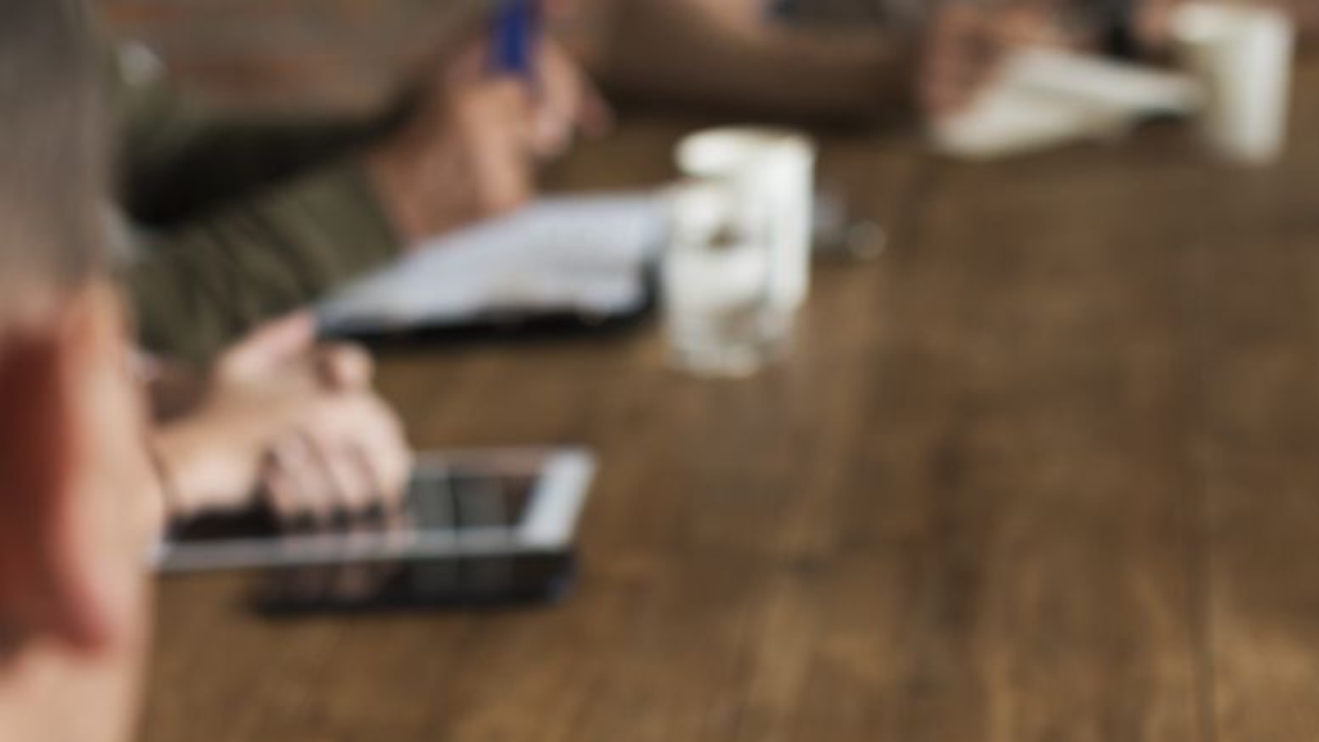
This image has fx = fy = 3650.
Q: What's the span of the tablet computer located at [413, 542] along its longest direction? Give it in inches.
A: 9 in.
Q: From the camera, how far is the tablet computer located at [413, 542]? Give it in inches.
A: 81 in.
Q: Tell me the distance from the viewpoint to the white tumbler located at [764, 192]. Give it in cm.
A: 233 cm.
